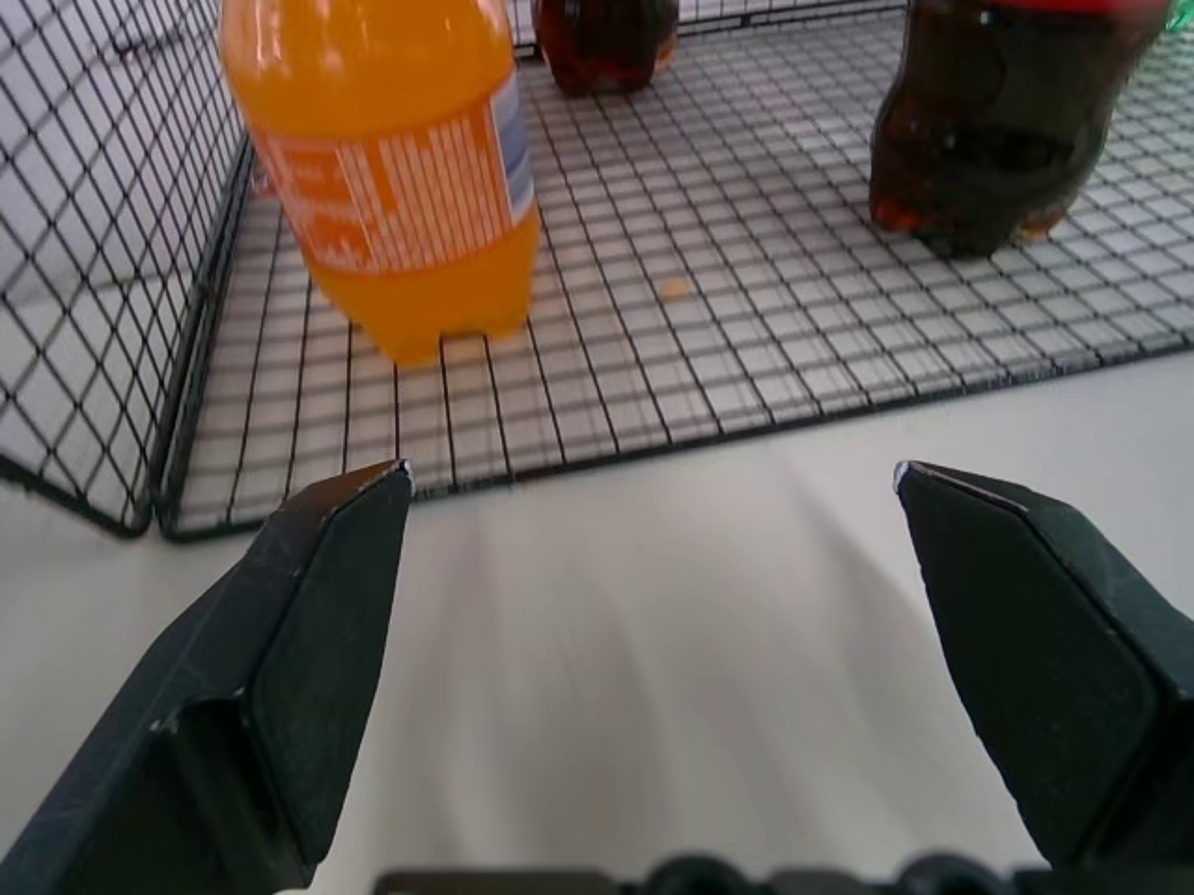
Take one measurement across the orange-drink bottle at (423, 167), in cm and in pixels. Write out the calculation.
Actual size ≈ 6.1 cm
Edges: (274, 190), (529, 151)
Size in pixels = √((529 - 274)² + (190 - 151)²) = 258 px
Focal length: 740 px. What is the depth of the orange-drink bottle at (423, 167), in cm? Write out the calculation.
Depth = focal length × actual size / size in pixels = 740 × 6.1 / 258 = 17.5 cm
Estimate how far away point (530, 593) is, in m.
0.156
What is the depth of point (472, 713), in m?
0.138
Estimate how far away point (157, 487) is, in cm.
17.8
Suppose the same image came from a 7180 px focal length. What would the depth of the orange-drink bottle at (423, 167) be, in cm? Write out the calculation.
Depth = focal length × actual size / size in pixels = 7180 × 6.1 / 258 = 169.8 cm
